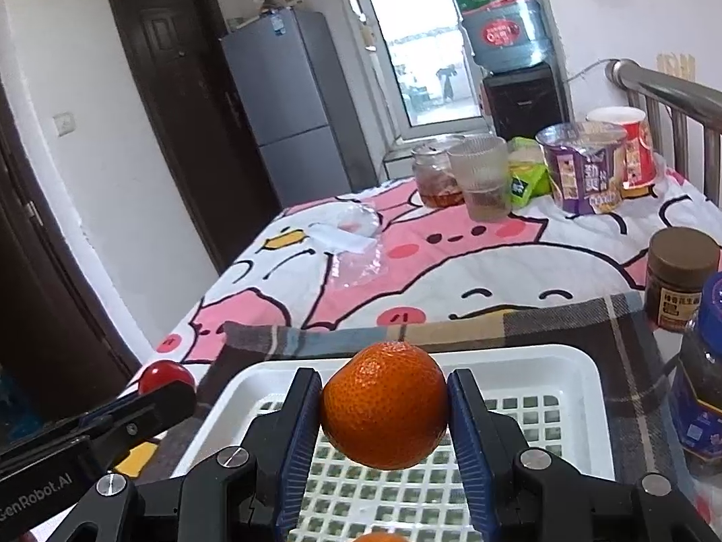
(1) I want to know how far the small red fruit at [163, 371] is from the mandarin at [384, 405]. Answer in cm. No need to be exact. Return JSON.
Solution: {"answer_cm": 13}
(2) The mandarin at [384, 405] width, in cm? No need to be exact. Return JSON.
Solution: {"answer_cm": 4}
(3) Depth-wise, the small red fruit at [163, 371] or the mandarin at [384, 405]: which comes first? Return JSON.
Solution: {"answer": "mandarin"}
